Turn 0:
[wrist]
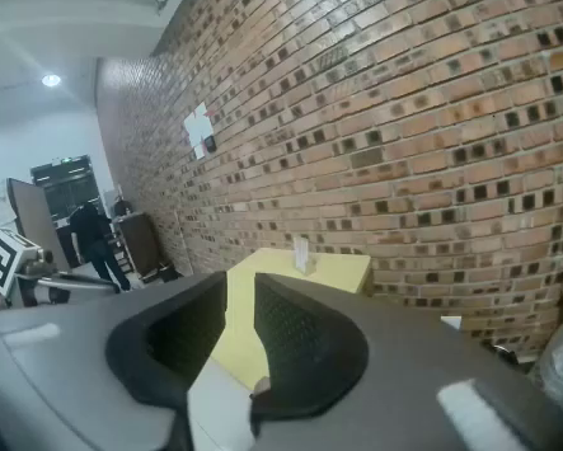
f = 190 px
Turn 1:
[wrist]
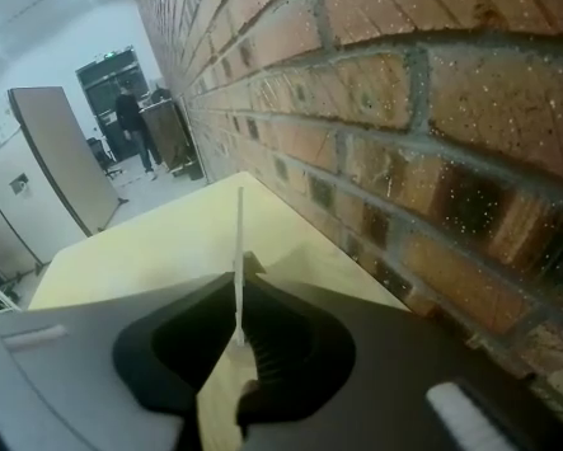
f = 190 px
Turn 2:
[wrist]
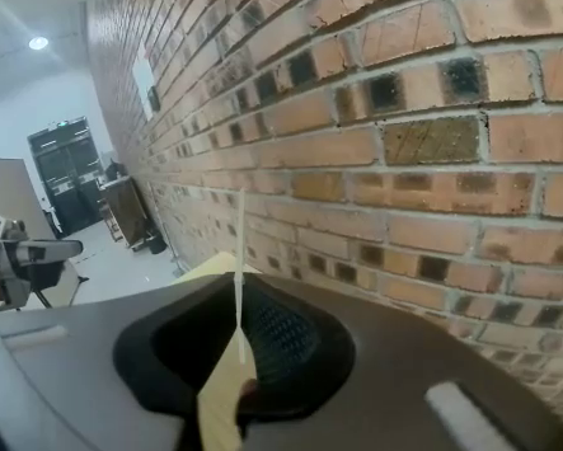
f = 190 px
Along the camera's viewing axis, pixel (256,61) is 0.24 m out.
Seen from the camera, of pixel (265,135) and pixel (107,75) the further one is pixel (107,75).
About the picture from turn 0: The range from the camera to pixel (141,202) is 2.64 m.
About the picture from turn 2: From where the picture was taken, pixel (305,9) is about 0.16 m away.
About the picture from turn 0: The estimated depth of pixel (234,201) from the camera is 1.14 m.
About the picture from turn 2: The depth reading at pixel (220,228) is 0.70 m.
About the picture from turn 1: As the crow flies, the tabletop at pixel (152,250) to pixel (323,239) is 0.31 m.
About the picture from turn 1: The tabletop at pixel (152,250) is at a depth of 0.32 m.
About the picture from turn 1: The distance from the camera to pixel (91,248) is 0.35 m.
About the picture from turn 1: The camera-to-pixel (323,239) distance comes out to 0.29 m.
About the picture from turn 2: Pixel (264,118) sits 0.31 m from the camera.
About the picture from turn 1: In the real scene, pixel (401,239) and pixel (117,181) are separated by 4.48 m, point to point.
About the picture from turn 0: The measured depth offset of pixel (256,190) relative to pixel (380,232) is 0.28 m.
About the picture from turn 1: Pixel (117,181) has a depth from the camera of 2.95 m.
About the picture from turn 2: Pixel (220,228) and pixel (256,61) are 0.57 m apart.
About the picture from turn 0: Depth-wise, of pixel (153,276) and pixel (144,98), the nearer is pixel (144,98).
